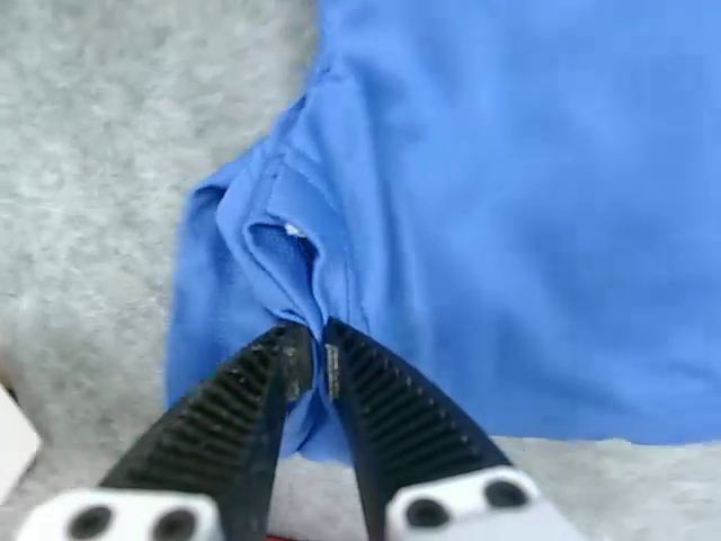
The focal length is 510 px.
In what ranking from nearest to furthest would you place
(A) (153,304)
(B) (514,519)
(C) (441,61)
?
(B) (514,519) → (C) (441,61) → (A) (153,304)

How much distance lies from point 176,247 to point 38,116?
0.162 ft

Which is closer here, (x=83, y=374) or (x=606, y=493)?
(x=83, y=374)

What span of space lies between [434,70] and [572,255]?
0.220 feet

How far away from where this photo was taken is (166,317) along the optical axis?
167 millimetres

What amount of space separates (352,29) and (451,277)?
0.238ft

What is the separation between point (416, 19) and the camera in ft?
0.42

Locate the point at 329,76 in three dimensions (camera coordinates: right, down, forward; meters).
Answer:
(-0.006, -0.047, 0.129)

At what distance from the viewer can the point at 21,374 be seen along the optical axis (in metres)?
0.17

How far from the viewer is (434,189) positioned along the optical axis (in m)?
0.14

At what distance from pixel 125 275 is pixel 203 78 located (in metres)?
0.07

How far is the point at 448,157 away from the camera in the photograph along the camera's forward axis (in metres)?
0.14

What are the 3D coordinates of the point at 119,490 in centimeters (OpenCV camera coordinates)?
(-3.5, 3.4, 7.7)

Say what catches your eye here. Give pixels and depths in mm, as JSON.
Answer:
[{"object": "blue shirt", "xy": [507, 192], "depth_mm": 145}]

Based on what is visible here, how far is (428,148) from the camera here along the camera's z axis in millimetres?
139

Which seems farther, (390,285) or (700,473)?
(700,473)

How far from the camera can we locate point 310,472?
20.4 cm

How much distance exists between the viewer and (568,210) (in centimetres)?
14.7
